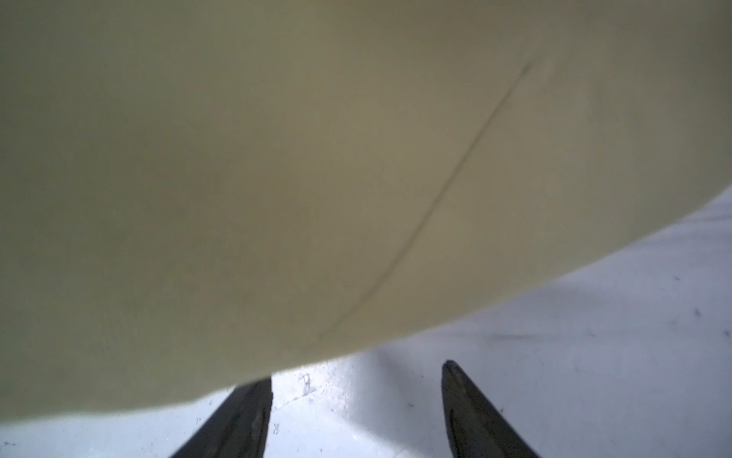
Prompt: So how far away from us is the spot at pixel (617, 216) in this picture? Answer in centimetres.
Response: 10

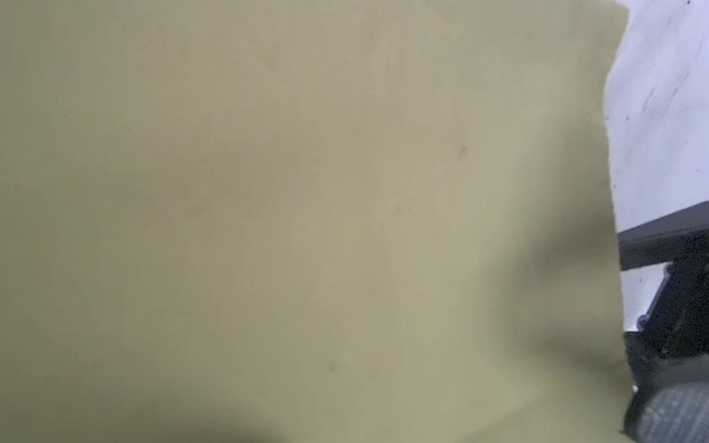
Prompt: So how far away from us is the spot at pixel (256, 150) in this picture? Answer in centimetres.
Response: 9

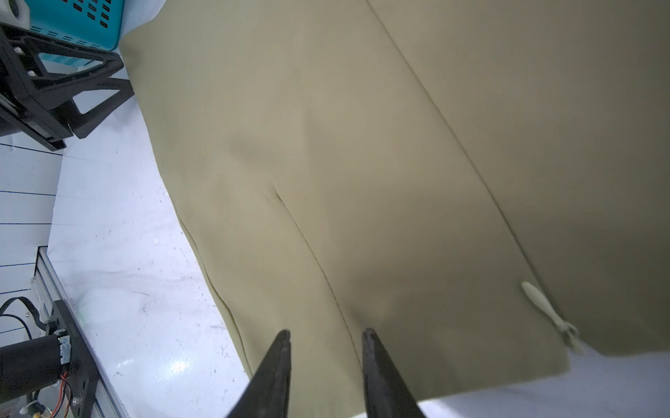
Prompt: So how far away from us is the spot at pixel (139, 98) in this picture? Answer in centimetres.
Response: 29

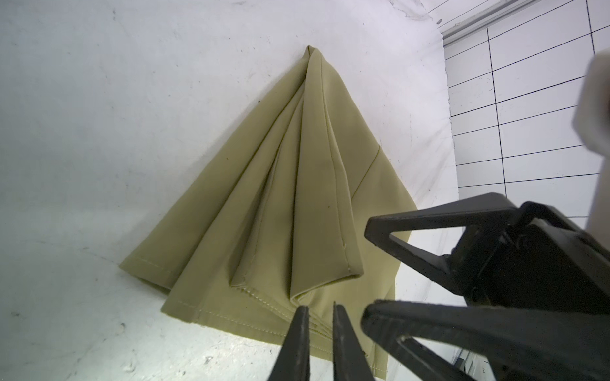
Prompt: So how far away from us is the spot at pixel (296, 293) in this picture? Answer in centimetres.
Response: 15

